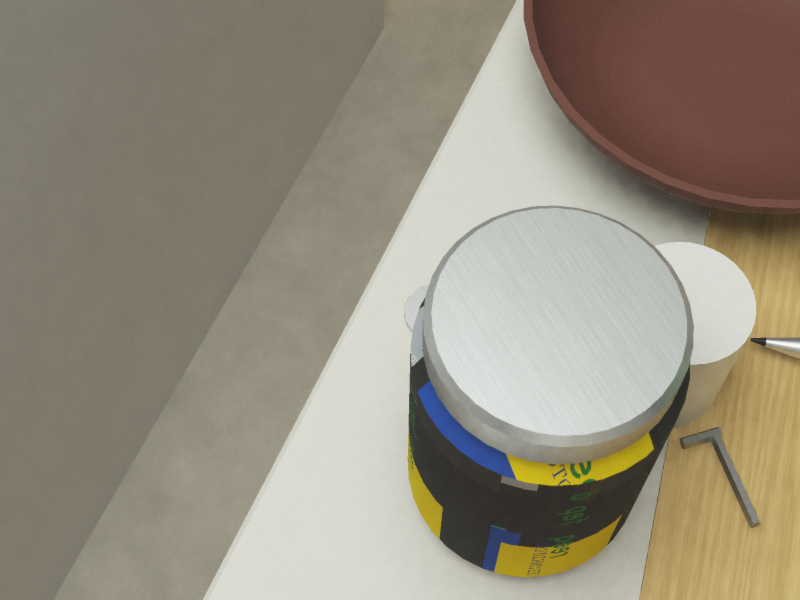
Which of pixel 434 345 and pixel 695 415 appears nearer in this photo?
pixel 434 345

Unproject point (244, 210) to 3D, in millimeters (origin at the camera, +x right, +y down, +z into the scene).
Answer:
(-168, -97, 1384)

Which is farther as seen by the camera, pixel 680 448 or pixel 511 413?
pixel 680 448

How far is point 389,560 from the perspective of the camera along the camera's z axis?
0.39 m

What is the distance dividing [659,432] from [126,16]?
2.467ft

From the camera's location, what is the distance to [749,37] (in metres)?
0.47

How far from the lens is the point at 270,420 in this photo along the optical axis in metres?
1.37

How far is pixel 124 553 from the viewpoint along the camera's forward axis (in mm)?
1304

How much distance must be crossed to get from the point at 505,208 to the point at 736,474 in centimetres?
11.9

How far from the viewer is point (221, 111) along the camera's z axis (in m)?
1.22

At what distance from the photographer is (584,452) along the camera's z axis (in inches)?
11.66

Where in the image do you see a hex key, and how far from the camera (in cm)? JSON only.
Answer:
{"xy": [727, 467], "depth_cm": 39.4}

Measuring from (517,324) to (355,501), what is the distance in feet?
0.37

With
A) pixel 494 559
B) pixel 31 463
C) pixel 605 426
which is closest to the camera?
pixel 605 426

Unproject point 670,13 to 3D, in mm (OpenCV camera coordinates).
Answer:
(100, -106, 476)

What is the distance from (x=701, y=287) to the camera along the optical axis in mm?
372

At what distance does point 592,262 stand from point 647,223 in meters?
0.14

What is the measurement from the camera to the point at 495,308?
0.31 m
